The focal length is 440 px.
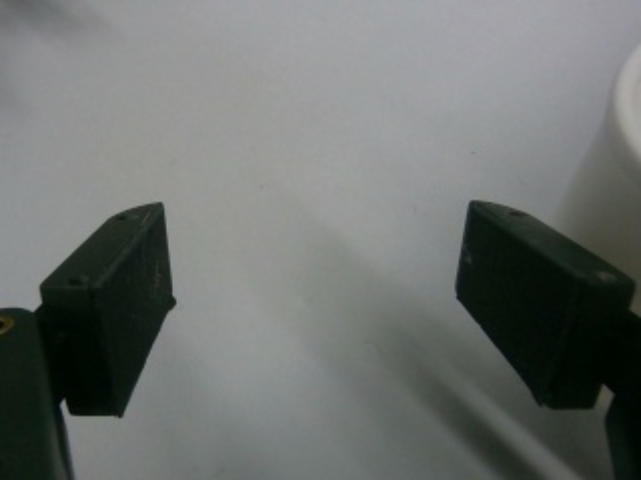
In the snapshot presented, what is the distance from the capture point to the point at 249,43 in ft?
0.752

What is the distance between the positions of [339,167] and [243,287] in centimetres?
6.4

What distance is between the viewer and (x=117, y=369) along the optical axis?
0.074 meters

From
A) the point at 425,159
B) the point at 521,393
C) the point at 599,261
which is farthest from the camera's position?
the point at 425,159

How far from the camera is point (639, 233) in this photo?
151 millimetres

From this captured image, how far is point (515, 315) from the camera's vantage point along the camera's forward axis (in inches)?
3.42

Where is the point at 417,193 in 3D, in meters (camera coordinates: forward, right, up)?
(0.170, 0.037, 0.018)

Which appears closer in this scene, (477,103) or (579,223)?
(579,223)

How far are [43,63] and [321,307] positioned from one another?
0.777 ft

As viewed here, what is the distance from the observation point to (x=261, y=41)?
22.8 centimetres

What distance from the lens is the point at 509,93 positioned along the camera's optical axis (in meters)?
0.187

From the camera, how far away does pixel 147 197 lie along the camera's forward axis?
0.190 meters

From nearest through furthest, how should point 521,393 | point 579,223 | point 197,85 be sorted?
1. point 521,393
2. point 579,223
3. point 197,85

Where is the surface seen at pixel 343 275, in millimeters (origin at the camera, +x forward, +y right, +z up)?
(159, 8, -13)

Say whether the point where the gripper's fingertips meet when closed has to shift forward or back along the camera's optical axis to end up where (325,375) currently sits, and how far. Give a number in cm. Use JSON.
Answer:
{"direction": "forward", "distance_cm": 3.0}

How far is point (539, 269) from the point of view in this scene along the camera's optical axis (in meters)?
0.080

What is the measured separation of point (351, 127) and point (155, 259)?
0.123 metres

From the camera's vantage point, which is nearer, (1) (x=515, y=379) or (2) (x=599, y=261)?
(2) (x=599, y=261)

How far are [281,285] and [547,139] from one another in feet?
0.380

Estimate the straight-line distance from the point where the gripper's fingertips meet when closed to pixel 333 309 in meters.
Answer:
0.045

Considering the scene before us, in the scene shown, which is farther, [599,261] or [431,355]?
[431,355]

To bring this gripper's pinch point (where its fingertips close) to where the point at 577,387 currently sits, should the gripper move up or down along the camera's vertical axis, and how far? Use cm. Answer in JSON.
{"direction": "down", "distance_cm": 1.9}

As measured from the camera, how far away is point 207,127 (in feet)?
0.673

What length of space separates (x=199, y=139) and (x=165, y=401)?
118mm

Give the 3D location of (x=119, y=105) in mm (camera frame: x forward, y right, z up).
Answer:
(222, -107, 72)

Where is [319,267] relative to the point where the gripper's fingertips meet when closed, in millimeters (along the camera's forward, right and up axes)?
(49, 0, -4)

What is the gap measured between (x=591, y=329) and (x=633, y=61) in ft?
0.526
